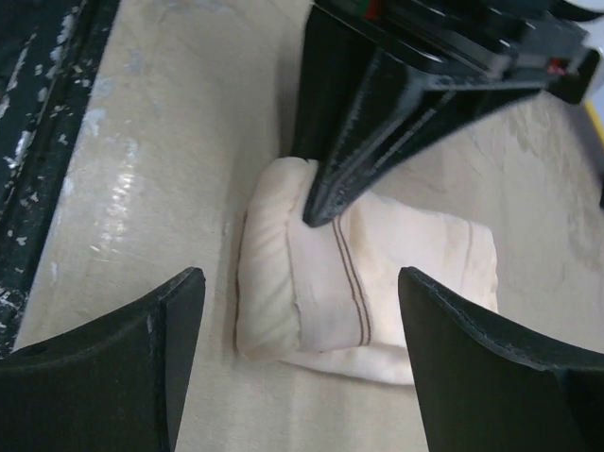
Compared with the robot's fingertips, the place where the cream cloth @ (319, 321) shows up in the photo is lower.
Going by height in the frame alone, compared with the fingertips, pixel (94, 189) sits higher.
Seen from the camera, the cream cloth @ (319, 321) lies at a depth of 16 centimeters.
